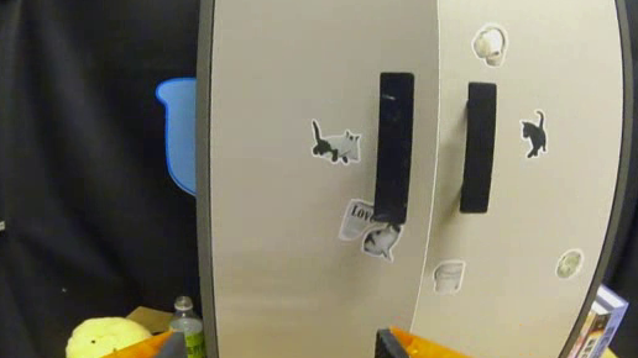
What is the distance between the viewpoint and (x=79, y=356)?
1.774ft

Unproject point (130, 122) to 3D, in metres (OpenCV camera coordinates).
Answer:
(-0.435, -0.144, 0.830)

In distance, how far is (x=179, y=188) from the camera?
0.849 meters

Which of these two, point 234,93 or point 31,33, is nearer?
point 234,93

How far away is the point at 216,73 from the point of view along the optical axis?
385mm

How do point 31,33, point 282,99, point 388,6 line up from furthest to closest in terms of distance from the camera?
1. point 31,33
2. point 282,99
3. point 388,6

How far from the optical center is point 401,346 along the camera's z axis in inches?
5.22

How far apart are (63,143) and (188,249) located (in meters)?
0.438

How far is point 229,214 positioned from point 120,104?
60.1 centimetres

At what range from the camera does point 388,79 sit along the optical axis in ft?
1.052

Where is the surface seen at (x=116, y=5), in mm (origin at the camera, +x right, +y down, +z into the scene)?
(-483, -473, 776)

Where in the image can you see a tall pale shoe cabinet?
[542, 14]

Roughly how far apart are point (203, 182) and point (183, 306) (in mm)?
359

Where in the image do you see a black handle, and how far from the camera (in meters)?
(396,146), 0.328 meters

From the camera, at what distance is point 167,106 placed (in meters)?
0.813

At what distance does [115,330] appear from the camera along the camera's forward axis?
610 millimetres

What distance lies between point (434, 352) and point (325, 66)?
0.288 m

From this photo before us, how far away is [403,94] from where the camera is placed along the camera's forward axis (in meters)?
0.319

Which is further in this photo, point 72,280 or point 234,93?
point 72,280

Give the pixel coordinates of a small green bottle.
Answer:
[189, 337]

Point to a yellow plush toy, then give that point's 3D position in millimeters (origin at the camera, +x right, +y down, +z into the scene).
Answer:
(105, 341), at (-368, 340, 576)
